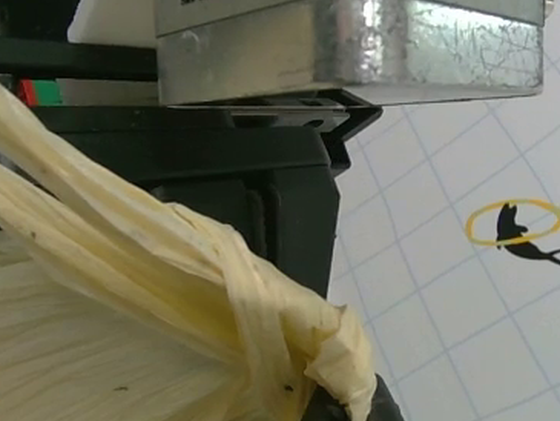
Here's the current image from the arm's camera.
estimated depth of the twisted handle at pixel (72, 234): 87 mm
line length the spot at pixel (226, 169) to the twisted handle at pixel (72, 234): 36 mm
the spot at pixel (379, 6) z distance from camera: 59 mm
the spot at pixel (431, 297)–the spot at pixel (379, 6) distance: 644 mm
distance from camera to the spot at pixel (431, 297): 671 mm
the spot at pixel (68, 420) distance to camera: 120 mm
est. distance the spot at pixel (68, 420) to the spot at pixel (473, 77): 98 mm
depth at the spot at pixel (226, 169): 115 mm
